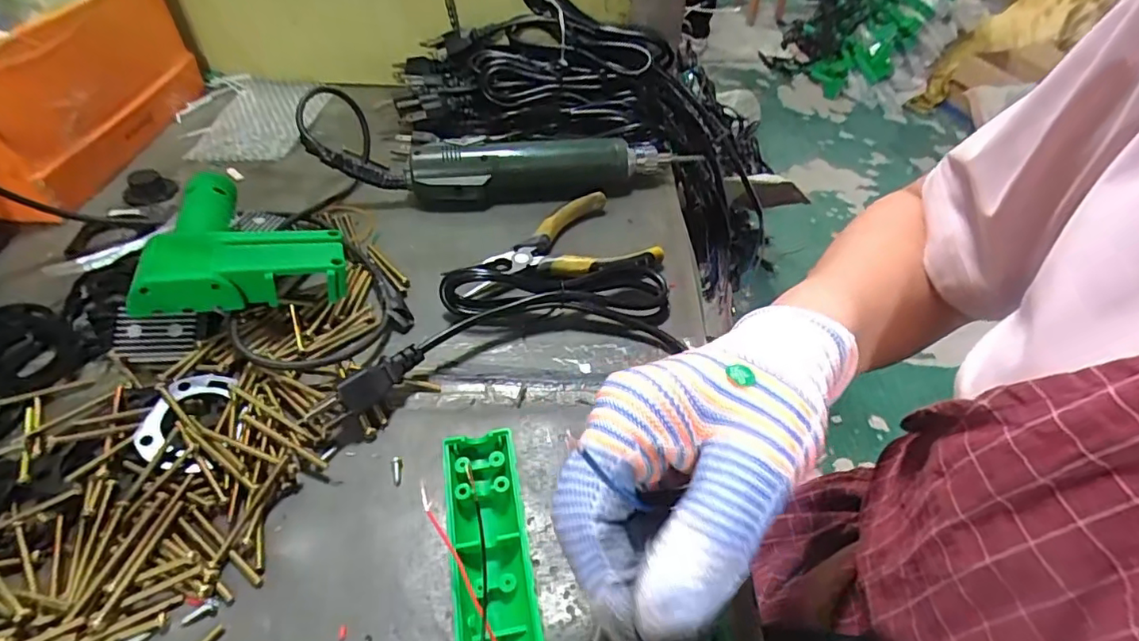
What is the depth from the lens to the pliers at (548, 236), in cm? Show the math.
Edges: (463, 294), (664, 255)
Actual span across the view ~ 15.2 cm
Span in pixels = sqrt((664 - 463)**2 + (294 - 255)**2) = 205 px
Focal length ~ 560 px
Depth = focal length * actual span / span in pixels = 560 * 15.2 / 205 = 41.5 cm
